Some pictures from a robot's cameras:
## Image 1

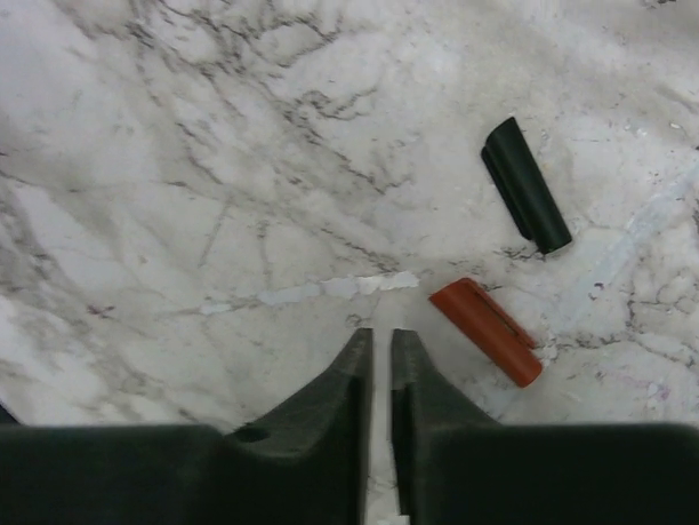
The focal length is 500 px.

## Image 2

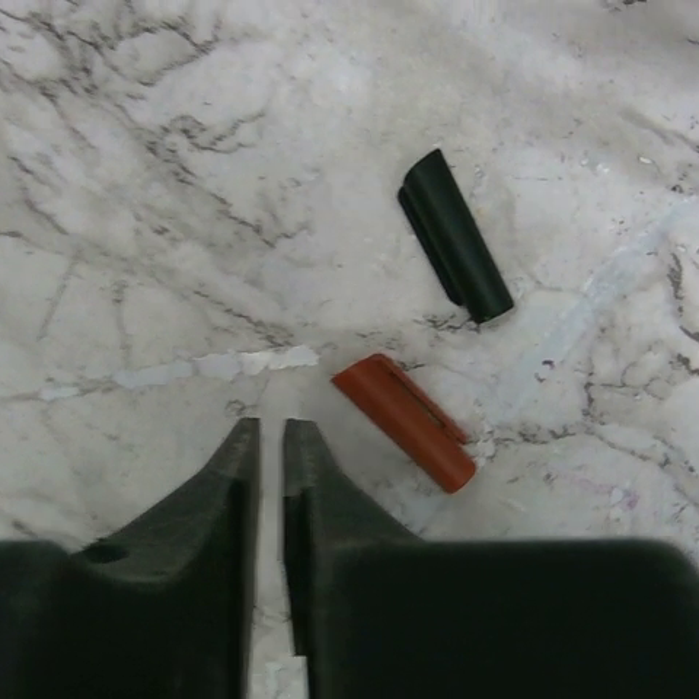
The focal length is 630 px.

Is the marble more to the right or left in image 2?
Left
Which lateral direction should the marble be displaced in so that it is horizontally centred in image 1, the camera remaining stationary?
Right
